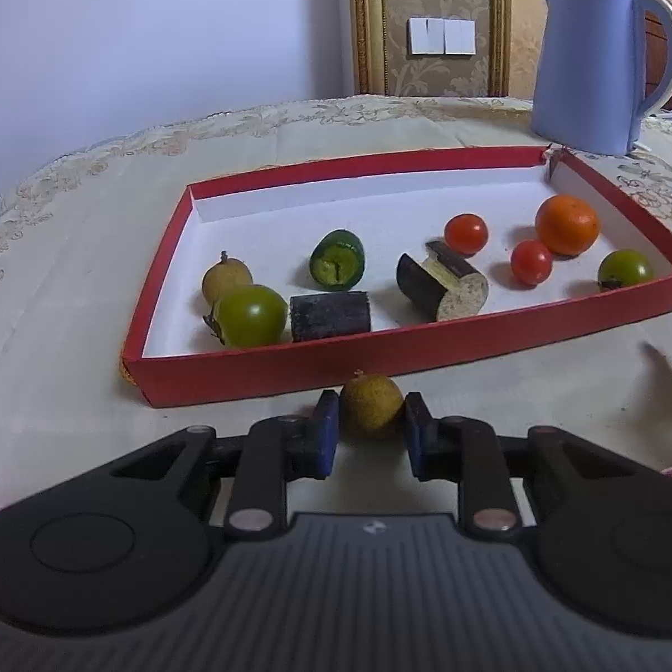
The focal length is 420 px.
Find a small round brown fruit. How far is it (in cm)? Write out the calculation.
Position in the image: (225, 276)
Opposite edges: (201, 287), (244, 263)
Size in the image = sqrt((244 - 201)^2 + (287 - 263)^2) = 49 px
Actual size ≈ 2.7 cm
Depth = focal length * actual size / size in the image = 420 * 2.7 / 49 = 23.1 cm
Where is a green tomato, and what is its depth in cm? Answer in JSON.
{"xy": [250, 316], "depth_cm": 18.2}
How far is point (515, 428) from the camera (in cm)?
16.3
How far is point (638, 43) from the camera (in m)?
0.358
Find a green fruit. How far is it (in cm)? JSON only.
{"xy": [624, 268], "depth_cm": 20.3}
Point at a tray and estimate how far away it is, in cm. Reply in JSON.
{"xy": [268, 218], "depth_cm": 30.7}
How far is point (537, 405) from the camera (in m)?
0.172
